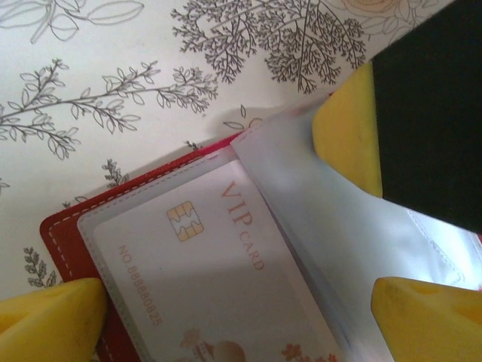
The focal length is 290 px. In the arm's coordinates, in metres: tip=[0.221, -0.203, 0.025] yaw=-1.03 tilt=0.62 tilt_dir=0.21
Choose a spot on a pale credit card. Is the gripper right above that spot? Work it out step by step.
Pale credit card: pixel (212, 286)
Spot straight below the gripper: (246, 286)
Offset right in the picture ≈ -0.012 m
Offset up in the picture ≈ 0.000 m
Picture right, in the arm's axes = (cos(yaw), sin(yaw)) = (cos(-1.03), sin(-1.03)) = (0.515, -0.857)
Picture up, in the arm's axes = (-sin(yaw), cos(yaw)) = (0.857, 0.515)
Move = offset right × picture right + offset up × picture up = -0.012 × (0.515, -0.857) + 0.000 × (0.857, 0.515) = (-0.006, 0.010) m
New position = tip + move = (0.221, -0.203) + (-0.006, 0.010) = (0.215, -0.193) m
Length of the move = √((-0.006)² + 0.010²) = 0.012 m
Lined up (within 0.02 m)? 0.012 < 0.02, so yes
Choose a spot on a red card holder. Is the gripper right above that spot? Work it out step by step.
Red card holder: pixel (59, 231)
Spot straight below the gripper: (246, 286)
Offset right in the picture ≈ -0.061 m
Offset up in the picture ≈ 0.018 m
Picture right, in the arm's axes = (cos(yaw), sin(yaw)) = (cos(-1.03), sin(-1.03)) = (0.515, -0.857)
Picture up, in the arm's axes = (-sin(yaw), cos(yaw)) = (0.857, 0.515)
Move = offset right × picture right + offset up × picture up = -0.061 × (0.515, -0.857) + 0.018 × (0.857, 0.515) = (-0.016, 0.062) m
New position = tip + move = (0.221, -0.203) + (-0.016, 0.062) = (0.205, -0.141) m
Length of the move = √((-0.016)² + 0.062²) = 0.064 m
Lined up (within 0.02 m)? 0.064 ≥ 0.02, so no
